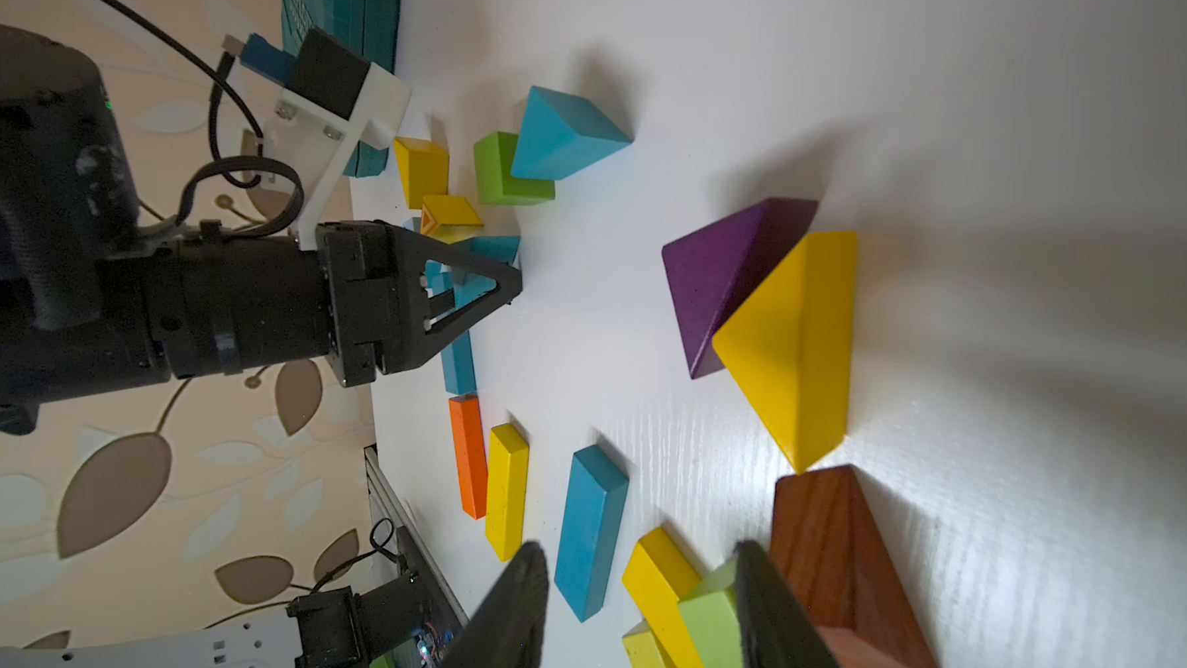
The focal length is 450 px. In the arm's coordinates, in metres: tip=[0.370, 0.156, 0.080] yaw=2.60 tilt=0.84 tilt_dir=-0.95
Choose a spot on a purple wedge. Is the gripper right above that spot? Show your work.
Purple wedge: at (731, 283)
Going straight down, the gripper lands at: (794, 458)
Offset right in the picture ≈ -0.007 m
Offset up in the picture ≈ 0.054 m
Picture right, in the arm's axes = (cos(yaw), sin(yaw)) = (cos(2.60), sin(2.60)) = (-0.857, 0.516)
Picture up, in the arm's axes = (-sin(yaw), cos(yaw)) = (-0.516, -0.857)
Move = offset right × picture right + offset up × picture up = -0.007 × (-0.857, 0.516) + 0.054 × (-0.516, -0.857) = (-0.022, -0.050) m
Goal = tip + move = (0.370, 0.156) + (-0.022, -0.050) = (0.348, 0.106) m
Length of the move = √((-0.022)² + (-0.050)²) = 0.055 m
Lined up (within 0.02 m)? 0.055 ≥ 0.02, so no
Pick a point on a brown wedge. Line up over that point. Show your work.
Brown wedge: at (847, 566)
Going straight down, the gripper lands at: (794, 458)
Offset right in the picture ≈ 0.025 m
Offset up in the picture ≈ -0.014 m
Picture right, in the arm's axes = (cos(yaw), sin(yaw)) = (cos(2.60), sin(2.60)) = (-0.857, 0.516)
Picture up, in the arm's axes = (-sin(yaw), cos(yaw)) = (-0.516, -0.857)
Move = offset right × picture right + offset up × picture up = 0.025 × (-0.857, 0.516) + (-0.014) × (-0.516, -0.857) = (-0.014, 0.025) m
Goal = tip + move = (0.370, 0.156) + (-0.014, 0.025) = (0.356, 0.181) m
Length of the move = √((-0.014)² + 0.025²) = 0.029 m
Lined up already (within 0.02 m)? 0.029 ≥ 0.02, so no
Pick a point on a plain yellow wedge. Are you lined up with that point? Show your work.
Plain yellow wedge: at (793, 347)
Going straight down, the gripper lands at: (794, 458)
Offset right in the picture ≈ 0.011 m
Offset up in the picture ≈ 0.040 m
Picture right, in the arm's axes = (cos(yaw), sin(yaw)) = (cos(2.60), sin(2.60)) = (-0.857, 0.516)
Picture up, in the arm's axes = (-sin(yaw), cos(yaw)) = (-0.516, -0.857)
Move = offset right × picture right + offset up × picture up = 0.011 × (-0.857, 0.516) + 0.040 × (-0.516, -0.857) = (-0.030, -0.029) m
Goal = tip + move = (0.370, 0.156) + (-0.030, -0.029) = (0.340, 0.127) m
Length of the move = √((-0.030)² + (-0.029)²) = 0.042 m
Lined up (within 0.02 m)? 0.042 ≥ 0.02, so no
